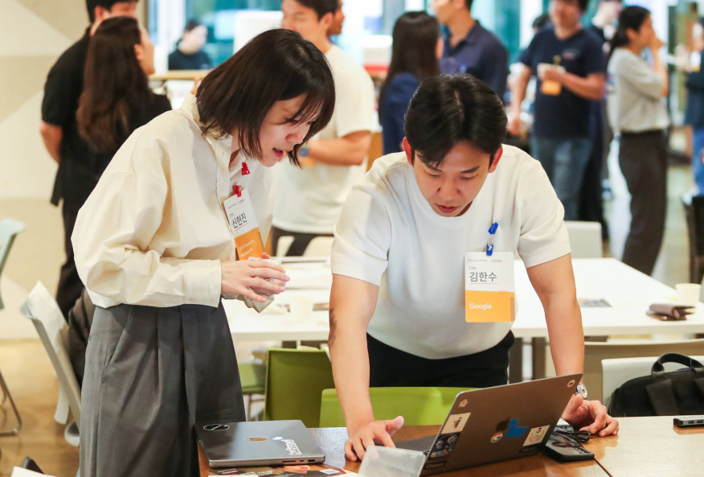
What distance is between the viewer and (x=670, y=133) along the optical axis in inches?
448

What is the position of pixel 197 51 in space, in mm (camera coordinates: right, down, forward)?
(-1489, -1795, 8494)

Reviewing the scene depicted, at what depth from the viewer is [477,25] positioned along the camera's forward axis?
188 inches

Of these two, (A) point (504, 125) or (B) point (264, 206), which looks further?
(B) point (264, 206)

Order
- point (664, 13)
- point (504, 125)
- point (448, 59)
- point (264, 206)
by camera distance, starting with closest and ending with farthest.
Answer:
point (504, 125), point (264, 206), point (448, 59), point (664, 13)

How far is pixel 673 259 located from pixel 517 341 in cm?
457

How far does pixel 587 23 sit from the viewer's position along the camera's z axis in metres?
12.5

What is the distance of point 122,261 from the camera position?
1617mm

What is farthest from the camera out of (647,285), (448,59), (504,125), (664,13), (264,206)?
(664,13)

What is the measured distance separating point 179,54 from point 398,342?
680 cm

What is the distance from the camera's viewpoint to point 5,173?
4990 millimetres

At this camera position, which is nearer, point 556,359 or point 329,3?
point 556,359

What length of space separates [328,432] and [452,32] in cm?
352

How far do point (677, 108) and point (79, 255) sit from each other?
521 inches

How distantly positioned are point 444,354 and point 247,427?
0.52 metres

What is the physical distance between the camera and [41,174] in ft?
16.5

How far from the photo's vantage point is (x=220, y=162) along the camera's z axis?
1765 millimetres

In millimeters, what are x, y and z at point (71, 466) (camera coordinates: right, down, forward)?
(-1045, 846, 3309)

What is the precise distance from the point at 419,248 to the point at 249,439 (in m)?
0.53

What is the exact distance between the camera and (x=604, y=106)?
7744 millimetres

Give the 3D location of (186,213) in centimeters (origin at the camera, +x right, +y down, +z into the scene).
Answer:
(-32, -5, 171)

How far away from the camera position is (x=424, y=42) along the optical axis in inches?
161

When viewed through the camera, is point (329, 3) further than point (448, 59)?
No
